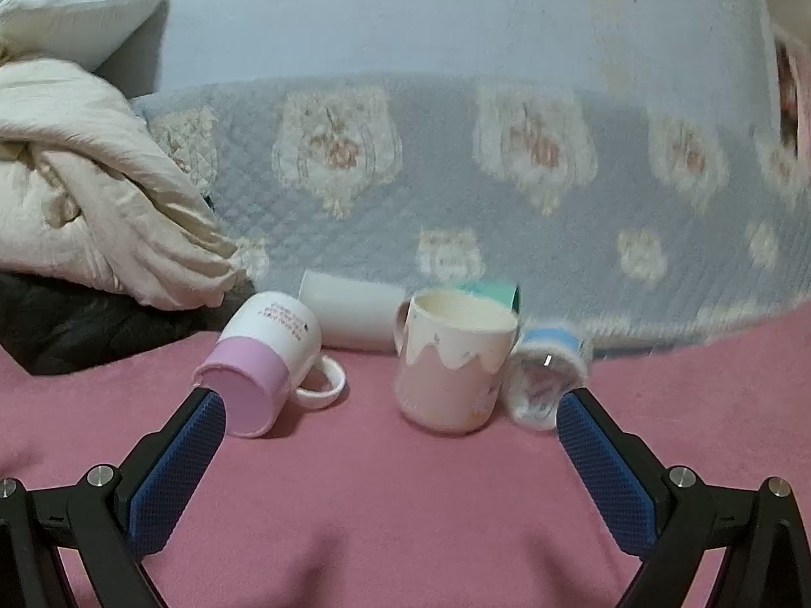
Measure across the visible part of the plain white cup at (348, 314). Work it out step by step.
Actual size ≈ 7.0 cm
Endpoints: (343, 348), (355, 280)
Size in the image = sqrt((355 - 343)^2 + (348 - 280)^2) = 69 px
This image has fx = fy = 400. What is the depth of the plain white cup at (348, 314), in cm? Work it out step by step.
Depth = focal length * actual size / size in the image = 400 * 7.0 / 69 = 40.6 cm
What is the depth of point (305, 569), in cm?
15.4
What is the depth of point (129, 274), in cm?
33.8
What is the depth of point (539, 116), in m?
0.523
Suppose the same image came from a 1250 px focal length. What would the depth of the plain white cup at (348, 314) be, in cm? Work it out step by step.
Depth = focal length * actual size / size in the image = 1250 * 7.0 / 69 = 126.8 cm
